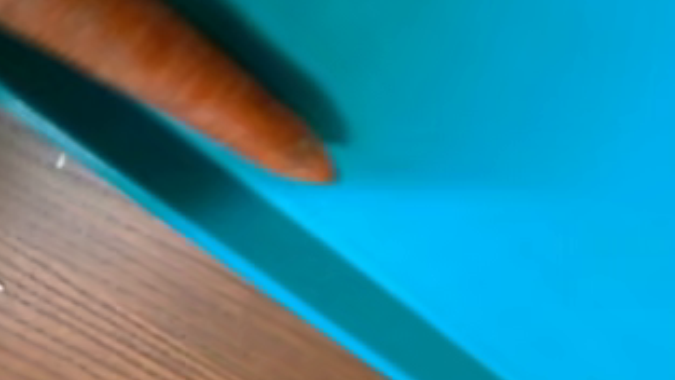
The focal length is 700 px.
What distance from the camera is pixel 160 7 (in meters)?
0.147

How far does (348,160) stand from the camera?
186 millimetres

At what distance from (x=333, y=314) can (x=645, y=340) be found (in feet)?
0.338

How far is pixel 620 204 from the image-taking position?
200 mm

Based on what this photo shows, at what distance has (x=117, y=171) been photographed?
168mm

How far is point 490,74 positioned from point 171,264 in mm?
105

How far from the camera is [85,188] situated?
19.0 centimetres

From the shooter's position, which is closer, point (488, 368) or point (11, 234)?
point (11, 234)

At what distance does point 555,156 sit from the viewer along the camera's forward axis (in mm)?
190

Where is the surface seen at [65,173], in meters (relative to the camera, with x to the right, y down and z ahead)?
(-0.075, -0.005, 0.187)

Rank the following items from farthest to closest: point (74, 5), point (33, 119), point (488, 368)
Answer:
point (488, 368) > point (33, 119) > point (74, 5)

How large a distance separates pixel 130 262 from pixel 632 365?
16.6cm

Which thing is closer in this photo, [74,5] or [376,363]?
[74,5]

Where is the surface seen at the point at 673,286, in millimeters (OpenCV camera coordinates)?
(99, 29, 219)

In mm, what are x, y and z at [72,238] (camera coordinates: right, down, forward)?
(-79, 14, 200)

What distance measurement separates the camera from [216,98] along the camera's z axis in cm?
15.6

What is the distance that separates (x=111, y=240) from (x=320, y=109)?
7.6cm

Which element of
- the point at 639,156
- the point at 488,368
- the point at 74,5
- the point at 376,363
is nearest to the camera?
the point at 74,5

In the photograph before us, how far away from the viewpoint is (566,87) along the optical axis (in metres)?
0.178

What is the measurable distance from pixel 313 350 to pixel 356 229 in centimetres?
5.4

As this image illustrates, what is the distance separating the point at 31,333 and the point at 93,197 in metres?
0.063

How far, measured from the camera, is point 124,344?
0.226 meters

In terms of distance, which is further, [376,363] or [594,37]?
[376,363]
